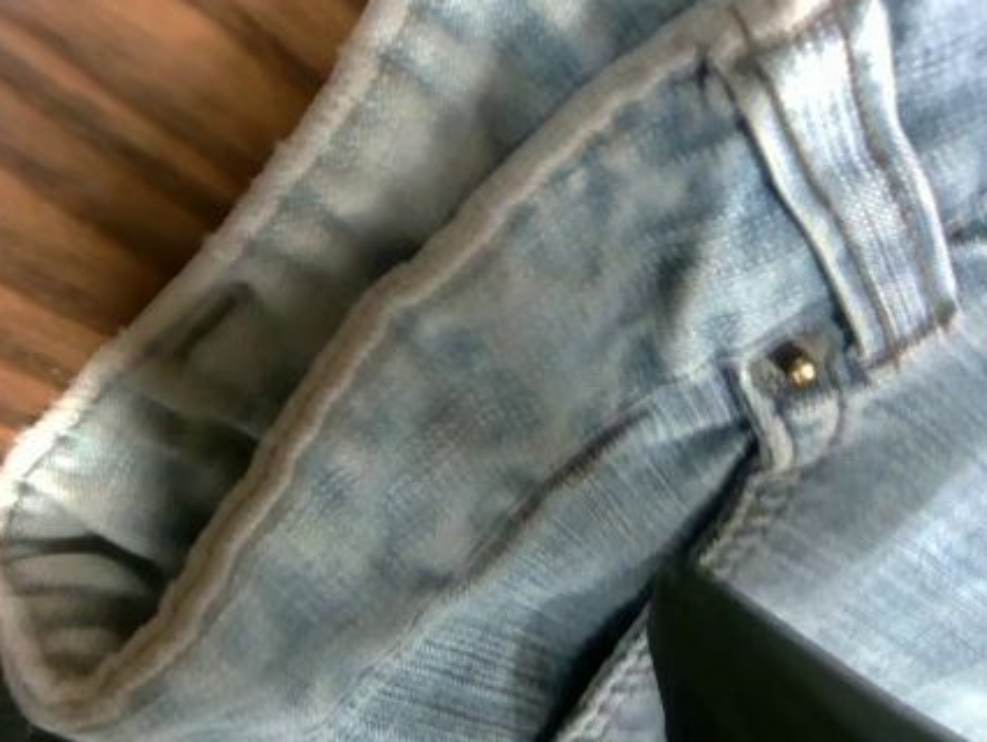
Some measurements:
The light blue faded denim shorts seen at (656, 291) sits 1.9 inches from the gripper's fingertips.
